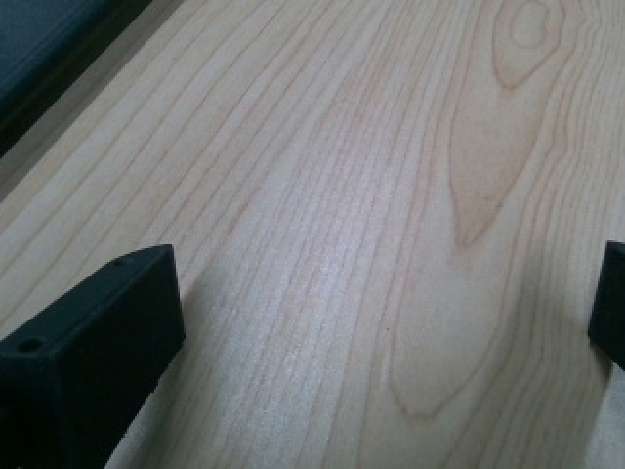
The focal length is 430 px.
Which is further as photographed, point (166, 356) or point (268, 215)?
point (268, 215)

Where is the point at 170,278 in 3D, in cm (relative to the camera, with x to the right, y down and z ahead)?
(-3.0, 1.0, 9.4)

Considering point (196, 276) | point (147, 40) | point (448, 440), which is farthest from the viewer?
point (147, 40)

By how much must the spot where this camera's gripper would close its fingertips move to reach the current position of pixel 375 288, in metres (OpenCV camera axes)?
(0.004, 0.010, 0.024)

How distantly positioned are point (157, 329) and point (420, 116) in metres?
0.13

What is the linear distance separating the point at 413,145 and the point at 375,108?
0.02 metres

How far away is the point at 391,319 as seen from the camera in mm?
131

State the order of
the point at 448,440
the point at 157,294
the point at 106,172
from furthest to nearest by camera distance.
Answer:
the point at 106,172 > the point at 448,440 > the point at 157,294

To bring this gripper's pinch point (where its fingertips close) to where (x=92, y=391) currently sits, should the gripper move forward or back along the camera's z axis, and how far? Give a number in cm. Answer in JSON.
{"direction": "back", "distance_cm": 4.6}

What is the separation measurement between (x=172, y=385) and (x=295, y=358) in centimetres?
3.6

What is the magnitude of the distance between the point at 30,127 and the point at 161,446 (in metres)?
0.13

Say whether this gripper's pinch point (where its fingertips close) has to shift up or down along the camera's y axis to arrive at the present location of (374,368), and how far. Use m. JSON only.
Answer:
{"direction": "down", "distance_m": 0.032}

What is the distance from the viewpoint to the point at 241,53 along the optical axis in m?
0.19

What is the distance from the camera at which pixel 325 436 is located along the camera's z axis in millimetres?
118

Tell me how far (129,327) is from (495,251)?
0.11 m

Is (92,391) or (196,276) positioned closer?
(92,391)

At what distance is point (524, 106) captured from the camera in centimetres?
16.7

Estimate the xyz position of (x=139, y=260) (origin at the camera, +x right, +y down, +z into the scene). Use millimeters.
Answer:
(-34, 5, 87)

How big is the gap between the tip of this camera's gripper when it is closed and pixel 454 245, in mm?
43

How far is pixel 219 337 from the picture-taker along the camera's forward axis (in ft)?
0.43

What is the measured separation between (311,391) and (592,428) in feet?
0.26

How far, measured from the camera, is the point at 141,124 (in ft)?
0.56

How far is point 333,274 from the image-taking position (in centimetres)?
13.9

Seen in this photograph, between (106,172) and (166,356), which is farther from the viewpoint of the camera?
(106,172)

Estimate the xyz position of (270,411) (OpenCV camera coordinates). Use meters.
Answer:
(-0.012, 0.050, 0.121)

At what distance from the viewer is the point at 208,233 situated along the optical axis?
14.8 cm

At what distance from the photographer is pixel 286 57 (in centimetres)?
18.6
